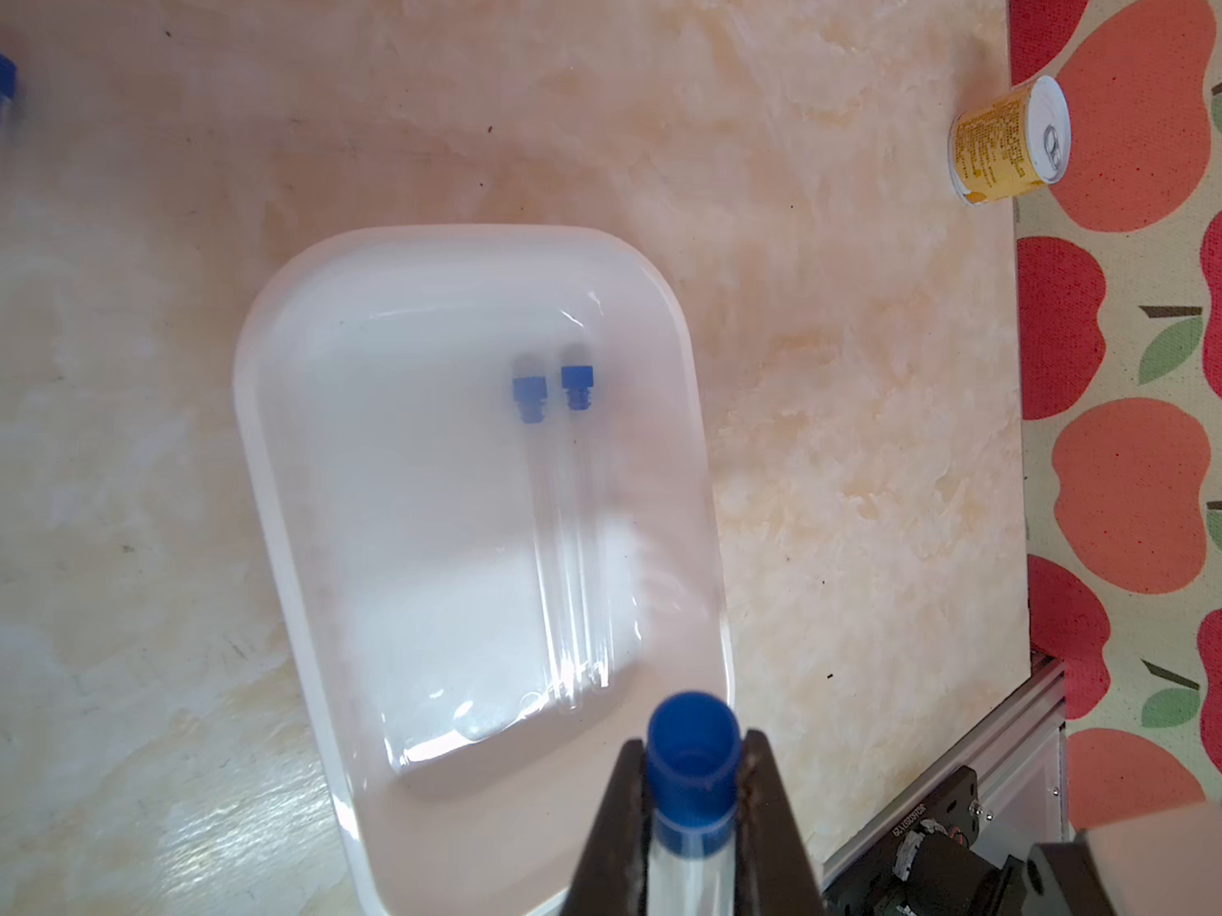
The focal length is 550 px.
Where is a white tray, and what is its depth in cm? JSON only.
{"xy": [262, 443], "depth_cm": 16.1}
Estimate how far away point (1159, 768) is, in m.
0.58
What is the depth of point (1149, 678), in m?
0.58
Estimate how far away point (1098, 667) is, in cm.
61.6
